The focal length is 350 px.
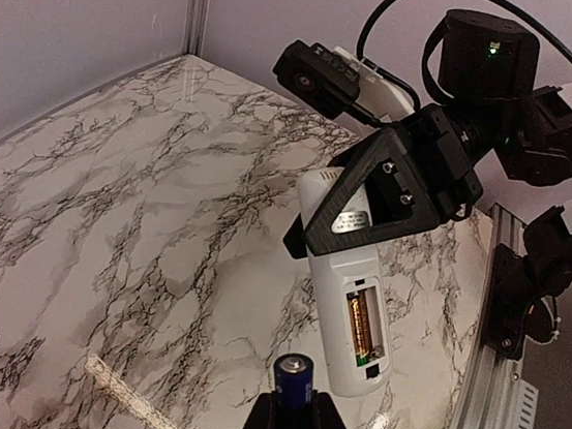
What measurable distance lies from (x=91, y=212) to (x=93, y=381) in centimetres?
20.1

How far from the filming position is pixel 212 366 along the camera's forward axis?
0.294 meters

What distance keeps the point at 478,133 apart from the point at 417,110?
0.192ft

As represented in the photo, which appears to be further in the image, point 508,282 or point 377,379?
point 508,282

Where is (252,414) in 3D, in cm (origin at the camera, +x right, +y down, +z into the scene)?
(-0.8, 4.9, 7.7)

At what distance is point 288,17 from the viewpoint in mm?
598

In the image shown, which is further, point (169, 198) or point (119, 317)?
point (169, 198)

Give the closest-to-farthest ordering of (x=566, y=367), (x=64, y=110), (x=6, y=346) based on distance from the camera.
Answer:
(x=6, y=346) → (x=566, y=367) → (x=64, y=110)

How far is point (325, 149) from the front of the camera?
1.819ft

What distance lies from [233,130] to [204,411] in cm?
40.5

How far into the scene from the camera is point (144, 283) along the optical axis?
333 mm

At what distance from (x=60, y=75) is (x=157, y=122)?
21.4 centimetres

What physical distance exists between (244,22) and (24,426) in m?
0.744

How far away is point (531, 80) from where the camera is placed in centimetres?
20.0

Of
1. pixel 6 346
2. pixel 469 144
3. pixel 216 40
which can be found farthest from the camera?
pixel 216 40

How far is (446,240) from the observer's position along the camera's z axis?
1.581ft

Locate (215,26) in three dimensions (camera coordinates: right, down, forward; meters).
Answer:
(-0.155, -0.415, 0.686)

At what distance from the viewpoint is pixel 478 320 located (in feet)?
1.288

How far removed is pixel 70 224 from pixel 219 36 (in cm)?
54.0

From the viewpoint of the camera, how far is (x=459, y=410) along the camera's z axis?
1.001 feet

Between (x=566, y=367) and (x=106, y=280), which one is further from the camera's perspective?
(x=566, y=367)

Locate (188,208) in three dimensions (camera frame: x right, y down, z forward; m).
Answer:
(-0.117, -0.008, 0.412)

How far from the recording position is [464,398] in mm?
317
